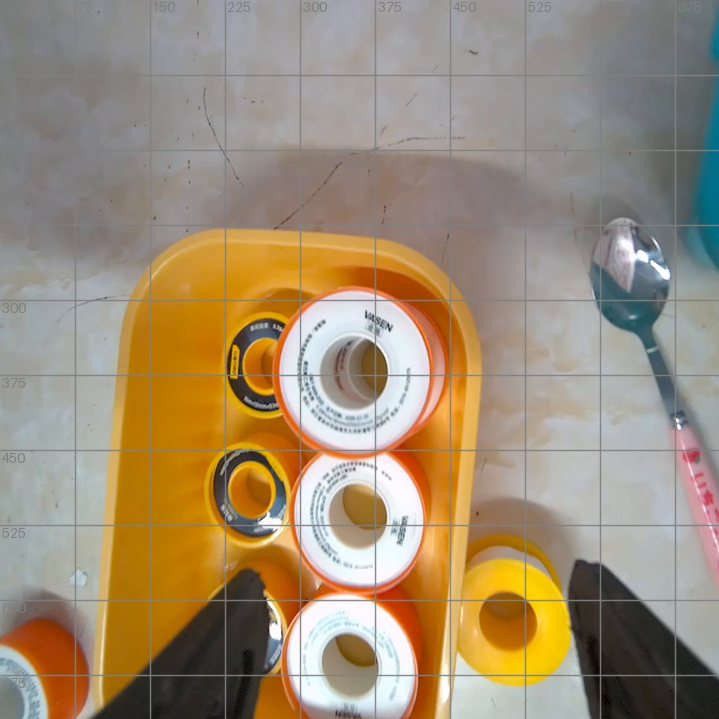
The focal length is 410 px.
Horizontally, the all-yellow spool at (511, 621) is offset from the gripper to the right.
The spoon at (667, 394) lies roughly 17 centimetres from the fingertips.
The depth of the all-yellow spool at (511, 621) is 22 centimetres.
